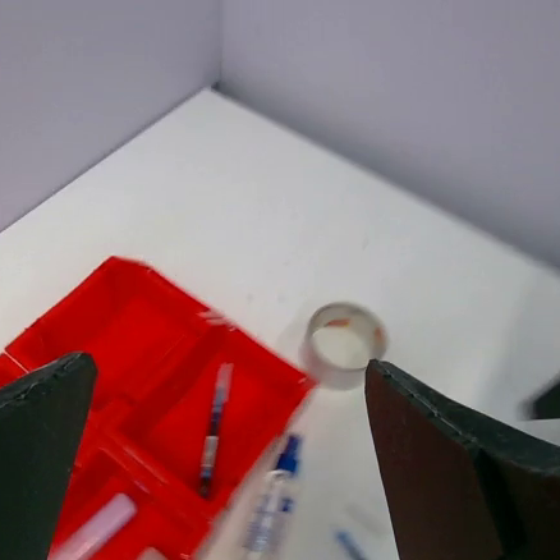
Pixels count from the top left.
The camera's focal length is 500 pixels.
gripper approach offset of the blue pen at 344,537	0.05 m
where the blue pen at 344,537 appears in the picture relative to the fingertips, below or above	below
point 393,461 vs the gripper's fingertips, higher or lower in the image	lower
